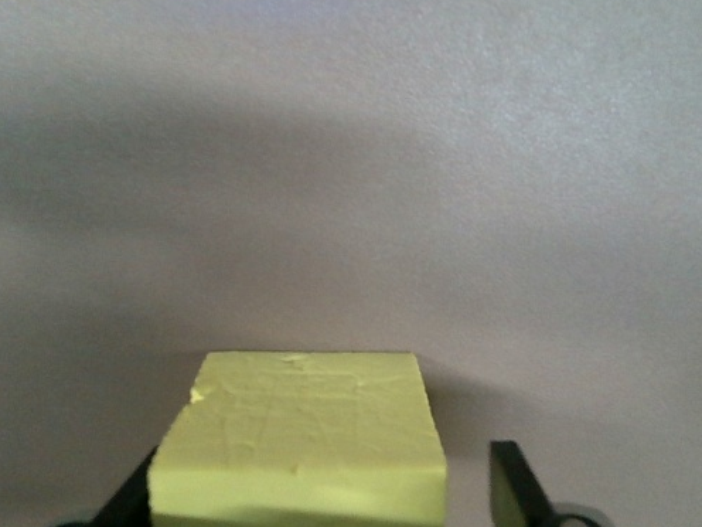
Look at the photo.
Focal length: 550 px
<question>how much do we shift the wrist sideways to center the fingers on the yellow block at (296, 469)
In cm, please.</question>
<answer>Left: 0.6 centimeters</answer>
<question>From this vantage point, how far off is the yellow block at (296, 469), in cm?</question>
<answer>11.2 centimeters</answer>
